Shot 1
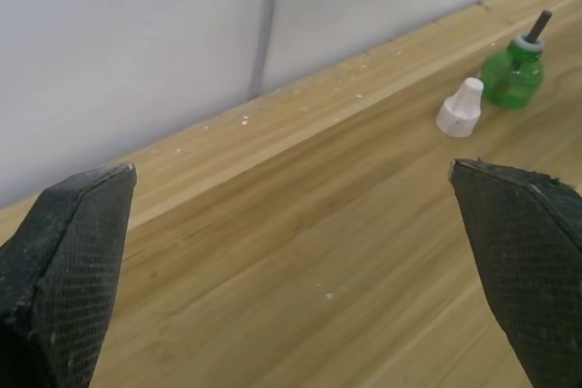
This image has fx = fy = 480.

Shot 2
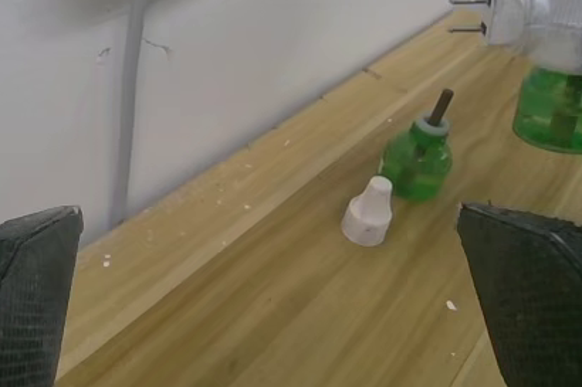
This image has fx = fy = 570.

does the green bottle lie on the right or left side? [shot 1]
Right
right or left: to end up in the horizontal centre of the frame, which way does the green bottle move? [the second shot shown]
Left
